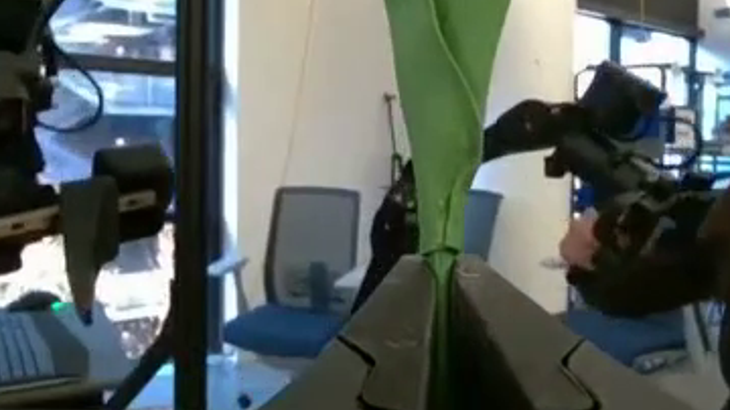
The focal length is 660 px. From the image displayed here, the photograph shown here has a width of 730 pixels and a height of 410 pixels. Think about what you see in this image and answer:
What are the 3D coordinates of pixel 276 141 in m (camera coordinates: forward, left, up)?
(3.617, 0.488, 0.357)

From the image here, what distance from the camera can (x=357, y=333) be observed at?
7.7 centimetres

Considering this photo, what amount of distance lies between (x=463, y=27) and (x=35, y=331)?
4.731 feet

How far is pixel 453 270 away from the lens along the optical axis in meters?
0.099

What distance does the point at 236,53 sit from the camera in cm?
352.2

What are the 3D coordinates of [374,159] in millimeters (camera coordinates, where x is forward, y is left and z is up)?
(3852, -53, 272)

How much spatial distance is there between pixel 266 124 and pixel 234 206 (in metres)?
0.477

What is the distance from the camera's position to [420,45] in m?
0.111

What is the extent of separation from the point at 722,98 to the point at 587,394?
548.6 centimetres

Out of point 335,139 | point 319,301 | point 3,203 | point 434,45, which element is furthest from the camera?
point 335,139

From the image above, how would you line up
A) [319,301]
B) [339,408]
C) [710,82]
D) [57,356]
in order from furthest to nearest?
[710,82], [319,301], [57,356], [339,408]

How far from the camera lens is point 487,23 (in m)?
0.113

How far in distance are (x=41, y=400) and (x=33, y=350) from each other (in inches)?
6.85

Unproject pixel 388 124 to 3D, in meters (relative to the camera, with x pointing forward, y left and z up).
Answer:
(3.881, -0.137, 0.478)

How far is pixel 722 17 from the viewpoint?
4842mm

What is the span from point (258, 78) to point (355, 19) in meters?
0.681

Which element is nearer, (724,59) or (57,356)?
(57,356)

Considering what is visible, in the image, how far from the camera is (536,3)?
374.0 cm

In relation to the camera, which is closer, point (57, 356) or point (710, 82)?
point (57, 356)

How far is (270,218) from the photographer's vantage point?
3.551 metres

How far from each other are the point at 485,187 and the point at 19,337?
7.929 ft

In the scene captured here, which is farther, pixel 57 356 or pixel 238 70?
pixel 238 70

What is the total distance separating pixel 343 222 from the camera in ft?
11.308
